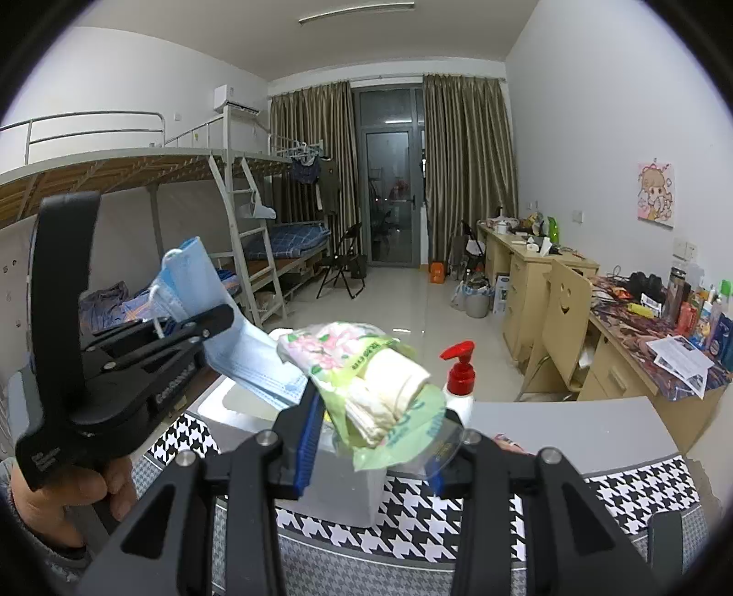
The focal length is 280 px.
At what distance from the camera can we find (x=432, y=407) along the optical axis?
0.092 m

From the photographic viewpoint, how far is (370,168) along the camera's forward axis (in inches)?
138.24

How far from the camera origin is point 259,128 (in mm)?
3131

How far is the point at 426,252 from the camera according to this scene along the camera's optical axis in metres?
3.741

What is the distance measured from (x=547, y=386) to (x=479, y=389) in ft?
1.385

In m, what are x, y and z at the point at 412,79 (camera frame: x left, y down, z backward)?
(-0.610, -3.109, -2.745)

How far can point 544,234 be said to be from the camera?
221.0 centimetres

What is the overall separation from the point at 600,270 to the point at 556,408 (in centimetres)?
157.1

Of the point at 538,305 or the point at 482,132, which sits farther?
the point at 482,132

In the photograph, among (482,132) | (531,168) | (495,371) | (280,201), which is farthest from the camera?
(280,201)

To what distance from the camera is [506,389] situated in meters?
1.522

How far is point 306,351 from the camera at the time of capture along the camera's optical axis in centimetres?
12.4

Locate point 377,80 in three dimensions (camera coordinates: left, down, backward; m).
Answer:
(-0.149, -3.153, -2.852)

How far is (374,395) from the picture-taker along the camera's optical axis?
0.103 m

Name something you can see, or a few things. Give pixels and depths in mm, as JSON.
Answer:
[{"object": "green flowered tissue pack", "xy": [366, 366], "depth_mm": 114}]

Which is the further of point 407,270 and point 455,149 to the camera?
point 407,270

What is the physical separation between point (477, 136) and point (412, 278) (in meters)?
2.079

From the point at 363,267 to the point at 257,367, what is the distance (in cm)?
337.1
